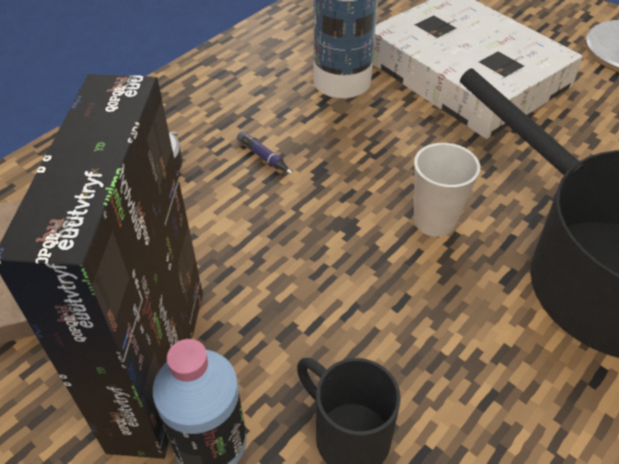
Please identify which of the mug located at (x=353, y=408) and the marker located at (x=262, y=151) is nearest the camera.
the mug
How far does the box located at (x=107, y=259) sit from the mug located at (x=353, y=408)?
31 cm
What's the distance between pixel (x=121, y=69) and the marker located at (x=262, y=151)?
185 cm
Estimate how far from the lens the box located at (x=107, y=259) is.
42 cm
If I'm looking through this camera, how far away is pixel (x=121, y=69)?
250 cm
